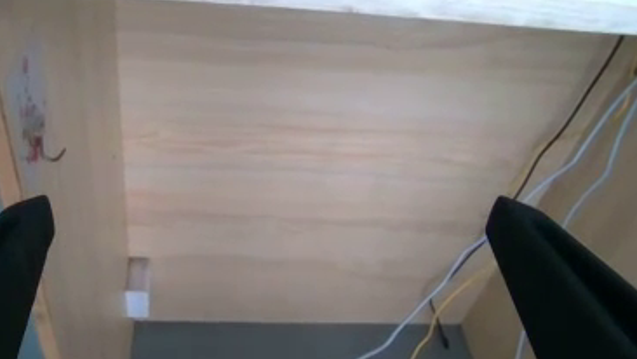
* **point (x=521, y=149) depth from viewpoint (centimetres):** 100.0
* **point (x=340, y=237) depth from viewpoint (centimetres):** 106.9
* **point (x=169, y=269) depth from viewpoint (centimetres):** 104.6
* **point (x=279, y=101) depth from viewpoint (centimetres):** 85.8
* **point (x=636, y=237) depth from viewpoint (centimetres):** 89.5
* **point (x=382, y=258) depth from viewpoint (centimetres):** 112.6
